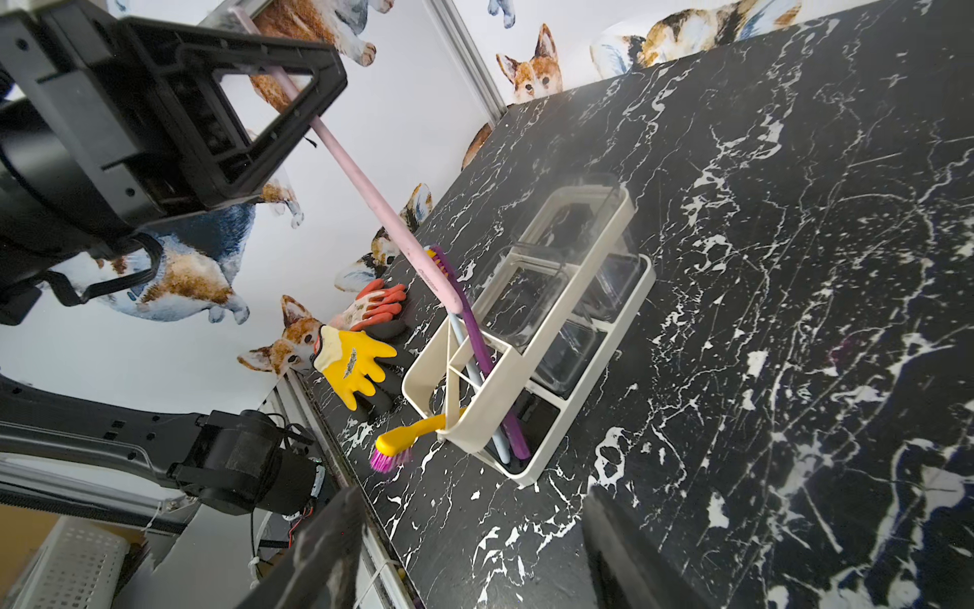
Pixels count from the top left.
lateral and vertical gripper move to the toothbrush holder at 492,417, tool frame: 12 millimeters to the right; 79 millimeters down
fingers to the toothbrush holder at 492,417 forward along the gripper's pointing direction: 115 millimeters
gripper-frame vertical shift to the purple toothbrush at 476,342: 42 millimeters down
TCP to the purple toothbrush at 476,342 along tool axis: 145 millimeters
